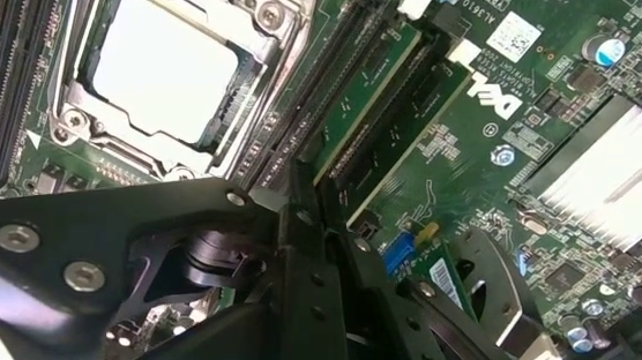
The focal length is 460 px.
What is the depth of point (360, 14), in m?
0.147
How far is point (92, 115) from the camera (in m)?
0.172
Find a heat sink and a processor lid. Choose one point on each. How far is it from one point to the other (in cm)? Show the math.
Heat sink: at (596, 173), depth ≈ 15.4 cm
Processor lid: at (163, 62), depth ≈ 15.6 cm
Offset across the image ≈ 15.2 cm
Depth offset = 15.6 - 15.4 = 0.2 cm
Total distance = sqrt(offset across the image^2 + depth offset^2) = sqrt(15.2^2 + 0.2^2) = 15.2 cm
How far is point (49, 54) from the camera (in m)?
0.166
